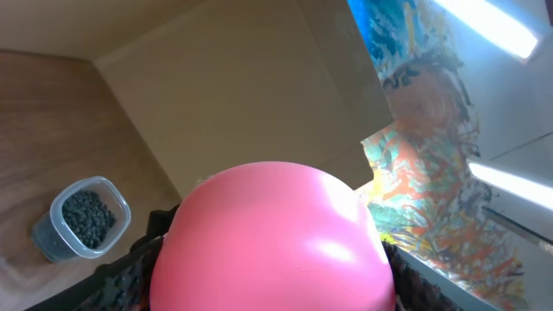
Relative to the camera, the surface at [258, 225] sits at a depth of seven centimetres.
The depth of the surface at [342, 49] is eighty-eight centimetres.
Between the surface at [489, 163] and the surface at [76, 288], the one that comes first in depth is the surface at [76, 288].
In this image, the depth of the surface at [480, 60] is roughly two hundred fifty-nine centimetres.
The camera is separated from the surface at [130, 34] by eighty centimetres.
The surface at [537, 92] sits two hundred sixty-six centimetres from the camera.
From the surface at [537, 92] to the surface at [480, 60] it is sixty-six centimetres.
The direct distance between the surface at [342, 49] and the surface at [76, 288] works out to ninety-three centimetres.
